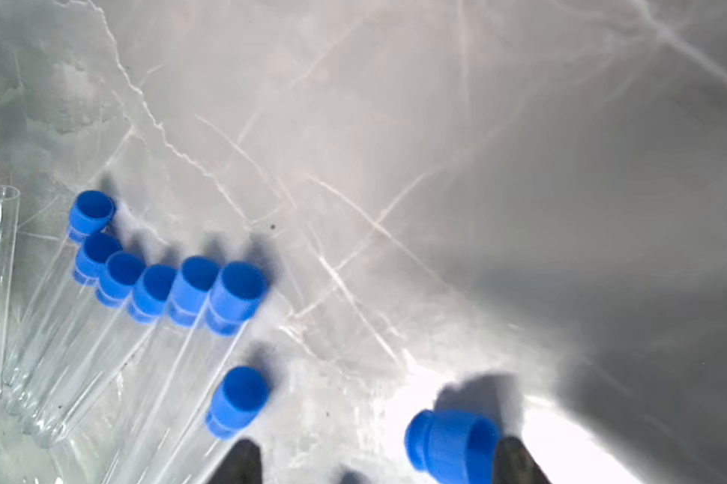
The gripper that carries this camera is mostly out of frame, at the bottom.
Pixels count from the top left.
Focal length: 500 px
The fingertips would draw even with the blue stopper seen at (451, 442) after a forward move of 11 mm.
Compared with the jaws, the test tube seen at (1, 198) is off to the left.
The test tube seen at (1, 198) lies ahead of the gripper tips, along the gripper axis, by 200 mm.
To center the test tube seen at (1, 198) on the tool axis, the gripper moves 218 mm left and 56 mm down.
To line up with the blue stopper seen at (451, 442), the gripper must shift right.
